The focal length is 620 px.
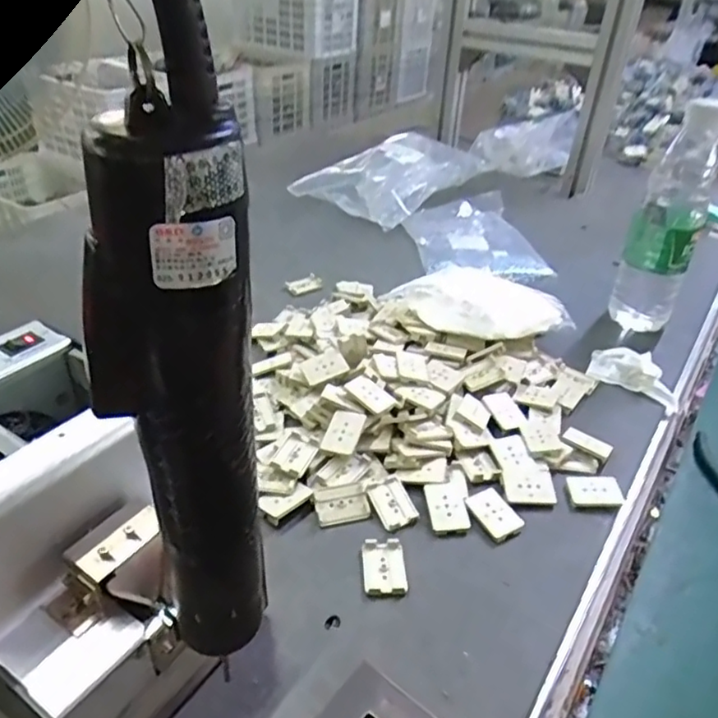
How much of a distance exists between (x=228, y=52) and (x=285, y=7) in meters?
0.429

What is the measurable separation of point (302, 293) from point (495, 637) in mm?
420

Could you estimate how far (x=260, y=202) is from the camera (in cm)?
79.5

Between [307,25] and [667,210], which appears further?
[307,25]

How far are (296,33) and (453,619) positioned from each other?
7.624 feet

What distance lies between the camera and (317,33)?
7.323ft

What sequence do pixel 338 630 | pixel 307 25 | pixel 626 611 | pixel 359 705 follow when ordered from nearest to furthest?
pixel 359 705 → pixel 338 630 → pixel 626 611 → pixel 307 25

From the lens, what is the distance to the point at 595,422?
1.733 ft

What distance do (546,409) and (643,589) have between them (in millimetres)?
156

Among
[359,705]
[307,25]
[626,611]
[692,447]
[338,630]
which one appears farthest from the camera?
[307,25]

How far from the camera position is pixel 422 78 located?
7.959ft

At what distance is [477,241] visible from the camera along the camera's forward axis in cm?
78.8

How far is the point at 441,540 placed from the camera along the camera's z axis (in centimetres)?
42.7

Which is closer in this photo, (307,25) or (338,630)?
(338,630)

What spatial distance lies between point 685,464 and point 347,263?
0.414 m

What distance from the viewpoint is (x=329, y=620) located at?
379 millimetres

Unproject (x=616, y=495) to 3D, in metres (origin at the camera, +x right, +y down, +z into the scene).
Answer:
(0.191, 0.101, 0.458)

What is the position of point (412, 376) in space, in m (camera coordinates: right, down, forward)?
(0.046, 0.015, 0.530)

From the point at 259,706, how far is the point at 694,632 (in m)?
0.290

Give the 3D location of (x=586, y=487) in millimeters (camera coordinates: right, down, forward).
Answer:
(171, 96, 464)

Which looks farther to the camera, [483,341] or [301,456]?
[483,341]

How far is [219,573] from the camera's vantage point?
8.74 inches

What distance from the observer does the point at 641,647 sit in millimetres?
405
